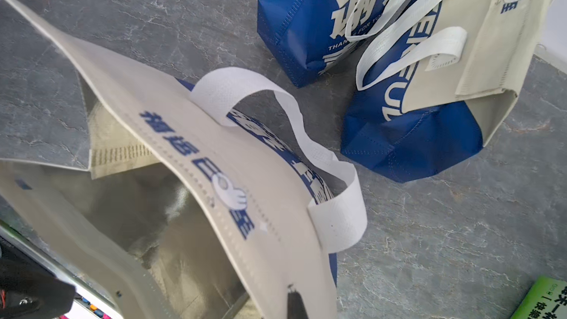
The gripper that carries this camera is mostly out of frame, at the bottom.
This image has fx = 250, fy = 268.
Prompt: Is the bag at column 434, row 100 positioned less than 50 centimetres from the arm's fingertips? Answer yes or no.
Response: yes

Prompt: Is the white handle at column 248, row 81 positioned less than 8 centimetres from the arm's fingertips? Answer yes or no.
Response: no

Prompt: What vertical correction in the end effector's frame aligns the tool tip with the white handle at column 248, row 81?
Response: up 6.3 centimetres

